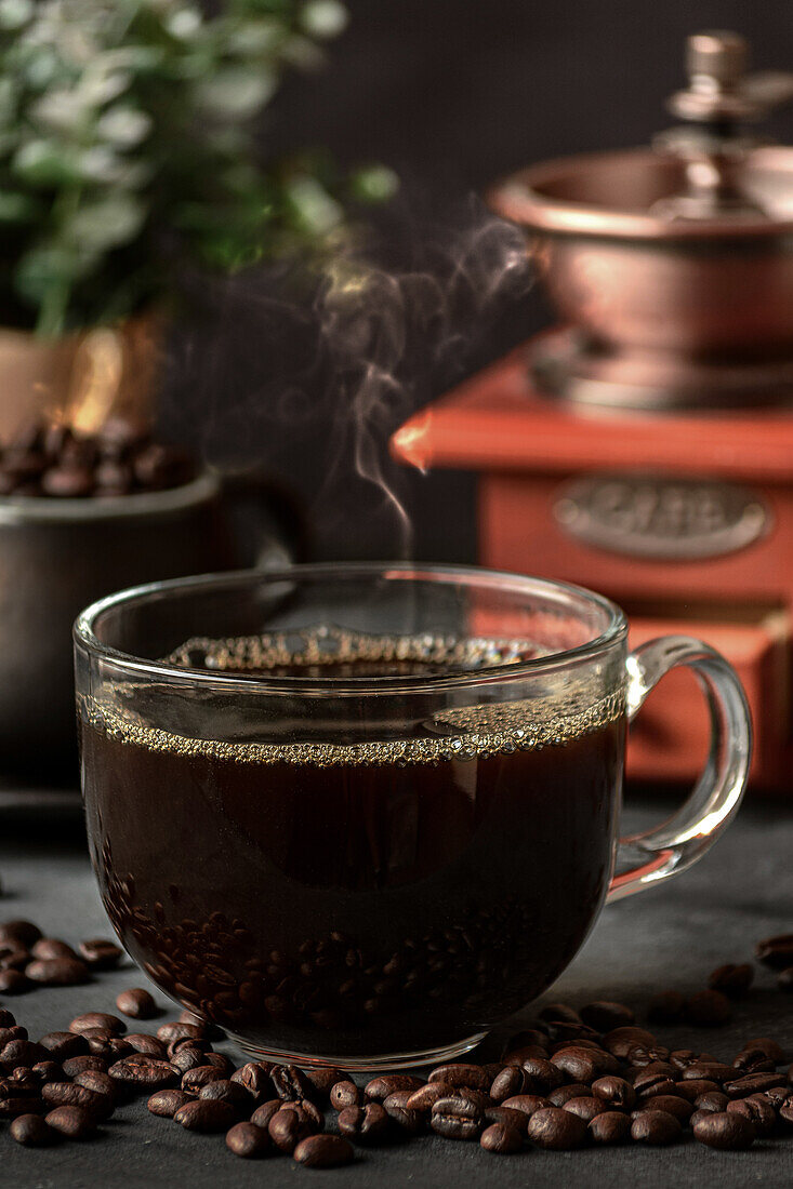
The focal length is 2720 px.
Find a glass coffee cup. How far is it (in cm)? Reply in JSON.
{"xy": [375, 797], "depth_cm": 44.1}
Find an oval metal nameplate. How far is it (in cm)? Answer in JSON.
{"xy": [661, 516], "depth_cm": 64.1}
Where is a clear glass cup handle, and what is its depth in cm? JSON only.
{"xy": [713, 776], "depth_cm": 49.5}
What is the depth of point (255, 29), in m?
0.747
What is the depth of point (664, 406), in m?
0.653
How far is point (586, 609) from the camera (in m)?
0.485
